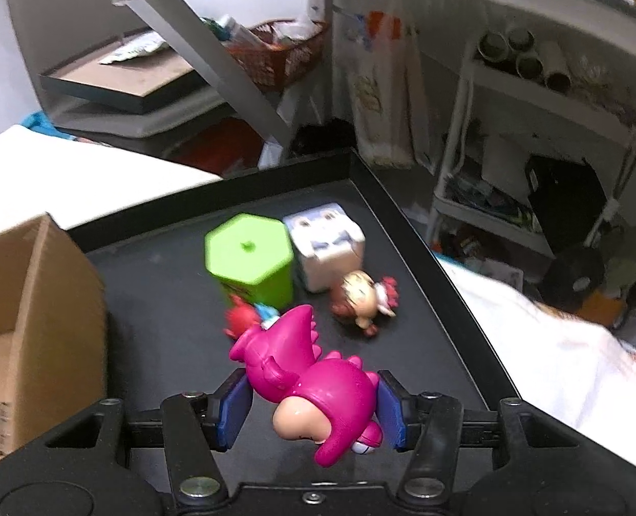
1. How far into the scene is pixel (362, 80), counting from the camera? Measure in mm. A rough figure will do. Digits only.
550
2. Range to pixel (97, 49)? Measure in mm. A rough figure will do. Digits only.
668
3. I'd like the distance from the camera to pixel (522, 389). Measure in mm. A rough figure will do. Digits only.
204
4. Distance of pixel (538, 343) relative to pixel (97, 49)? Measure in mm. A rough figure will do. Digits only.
953
